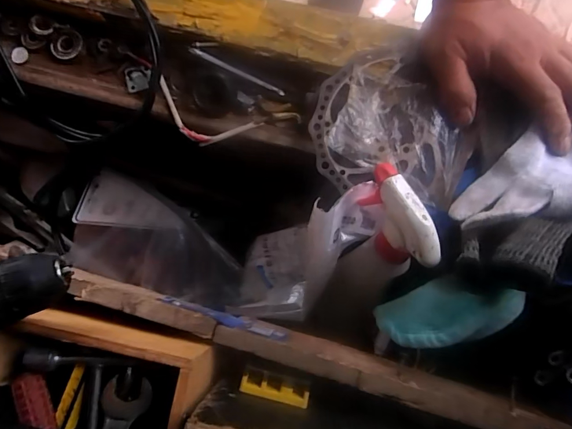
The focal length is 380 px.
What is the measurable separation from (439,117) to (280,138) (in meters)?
0.153

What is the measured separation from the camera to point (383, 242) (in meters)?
0.318

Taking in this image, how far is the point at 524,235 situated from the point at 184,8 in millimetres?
358

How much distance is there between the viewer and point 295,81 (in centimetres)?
38.4

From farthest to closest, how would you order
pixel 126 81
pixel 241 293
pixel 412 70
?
pixel 241 293, pixel 126 81, pixel 412 70

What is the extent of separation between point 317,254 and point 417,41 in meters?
0.211

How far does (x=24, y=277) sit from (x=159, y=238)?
0.838 ft

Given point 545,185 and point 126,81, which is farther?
point 126,81

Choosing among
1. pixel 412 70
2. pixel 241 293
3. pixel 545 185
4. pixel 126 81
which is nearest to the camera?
pixel 545 185

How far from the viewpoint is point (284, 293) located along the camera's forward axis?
47.4 cm

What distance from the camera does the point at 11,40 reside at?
42.1 centimetres

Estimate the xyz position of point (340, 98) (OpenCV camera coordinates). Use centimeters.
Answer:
(5.1, -10.8, 35.3)

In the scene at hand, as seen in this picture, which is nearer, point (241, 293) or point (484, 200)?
point (484, 200)

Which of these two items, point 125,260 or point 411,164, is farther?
point 125,260

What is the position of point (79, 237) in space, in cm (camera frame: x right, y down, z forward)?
(-28.6, 3.1, 53.3)

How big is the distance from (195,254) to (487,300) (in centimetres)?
33.7

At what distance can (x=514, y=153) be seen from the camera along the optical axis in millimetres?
299

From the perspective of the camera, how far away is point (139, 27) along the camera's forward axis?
38.2cm

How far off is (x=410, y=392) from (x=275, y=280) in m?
0.224

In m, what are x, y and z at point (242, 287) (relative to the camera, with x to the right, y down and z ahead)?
(-0.055, 0.094, 0.493)

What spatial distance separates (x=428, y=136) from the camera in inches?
13.32

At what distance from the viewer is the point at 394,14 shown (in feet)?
3.434

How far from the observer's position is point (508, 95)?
0.306 m
